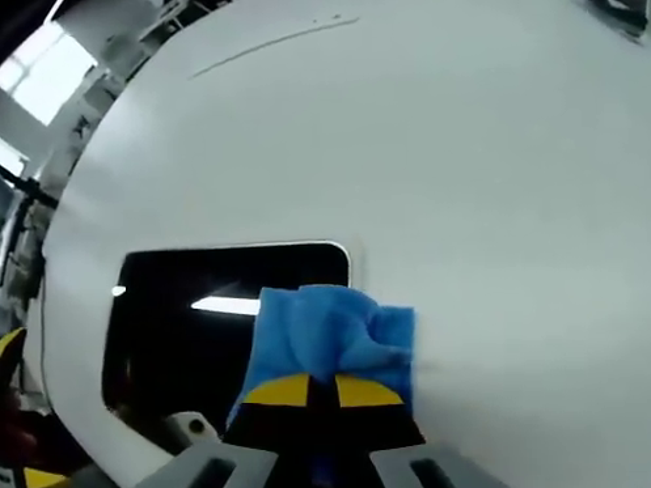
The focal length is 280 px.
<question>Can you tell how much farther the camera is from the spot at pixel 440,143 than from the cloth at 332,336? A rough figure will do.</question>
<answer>Close to 6 cm.</answer>
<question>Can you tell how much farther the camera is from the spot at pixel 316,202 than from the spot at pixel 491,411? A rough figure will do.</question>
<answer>Close to 8 cm.</answer>
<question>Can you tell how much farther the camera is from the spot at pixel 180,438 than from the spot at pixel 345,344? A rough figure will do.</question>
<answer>Close to 3 cm.</answer>
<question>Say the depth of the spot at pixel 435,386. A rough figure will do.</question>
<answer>It's about 11 cm away.</answer>
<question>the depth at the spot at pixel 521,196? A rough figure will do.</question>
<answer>The camera is 14 cm from the spot at pixel 521,196.</answer>
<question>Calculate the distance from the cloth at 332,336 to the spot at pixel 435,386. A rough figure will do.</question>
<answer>Looks like 6 cm.</answer>
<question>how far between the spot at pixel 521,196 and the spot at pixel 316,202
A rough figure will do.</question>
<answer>About 13 cm apart.</answer>
